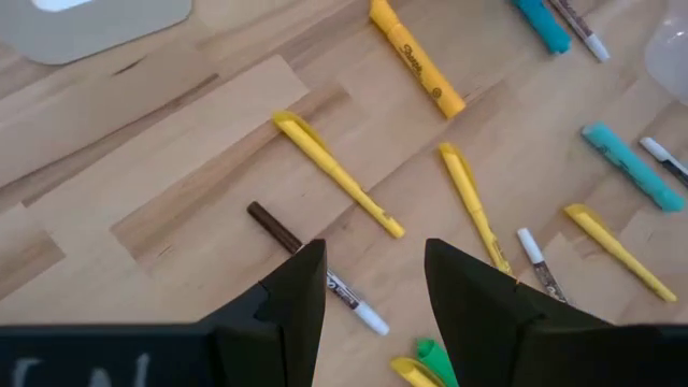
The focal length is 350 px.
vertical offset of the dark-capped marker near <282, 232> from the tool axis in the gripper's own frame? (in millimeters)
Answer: 55 down
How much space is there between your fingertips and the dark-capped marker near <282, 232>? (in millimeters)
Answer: 152
